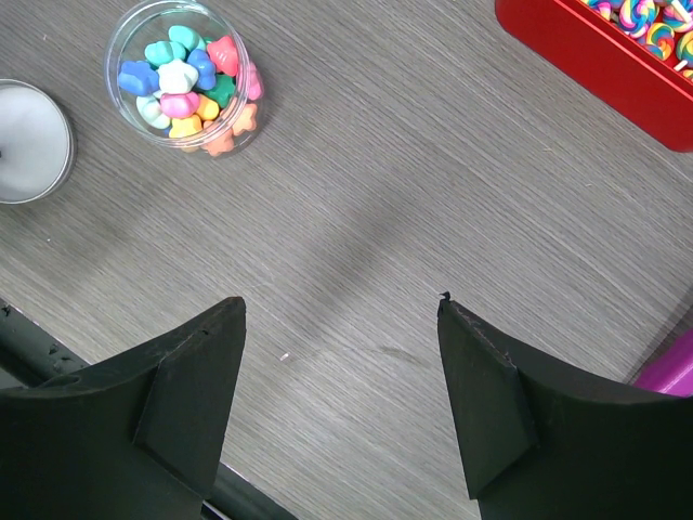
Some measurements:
Depth of pixel (270, 179) from the viewer?
Answer: The camera is separated from pixel (270, 179) by 11.9 in.
Please compute the straight-line distance between pixel (499, 257) and pixel (270, 179).
Answer: The distance of pixel (499, 257) from pixel (270, 179) is about 6.9 in.
Give the depth of pixel (587, 195) relative to the camera.
Answer: The distance between the camera and pixel (587, 195) comes out to 11.9 in.
From where this photo was taken, how far away is pixel (360, 247)?
Answer: Measured from the camera, pixel (360, 247) is 12.0 in away.
What distance separates pixel (675, 43) from the camera?
Answer: The distance between the lens and pixel (675, 43) is 11.3 in.
